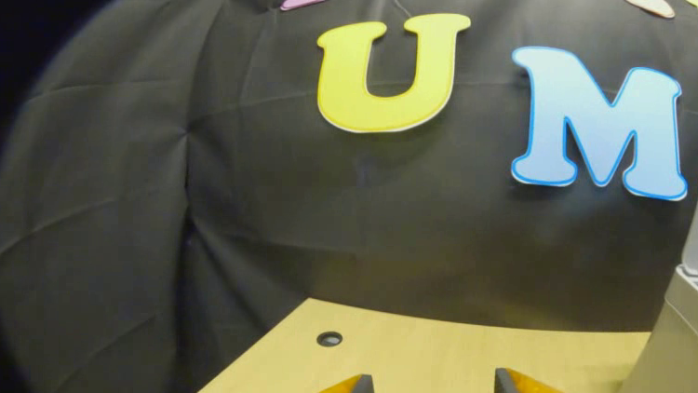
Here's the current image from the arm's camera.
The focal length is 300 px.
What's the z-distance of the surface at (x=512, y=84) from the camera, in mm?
Around 486 mm.
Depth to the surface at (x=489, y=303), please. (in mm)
The surface at (x=489, y=303) sits about 547 mm away.
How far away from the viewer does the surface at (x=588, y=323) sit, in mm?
Looks like 449 mm.
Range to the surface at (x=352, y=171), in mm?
I'd say 635 mm.
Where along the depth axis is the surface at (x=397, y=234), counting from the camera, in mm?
Maybe 611 mm.
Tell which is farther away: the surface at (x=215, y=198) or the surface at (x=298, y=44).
Farther: the surface at (x=215, y=198)
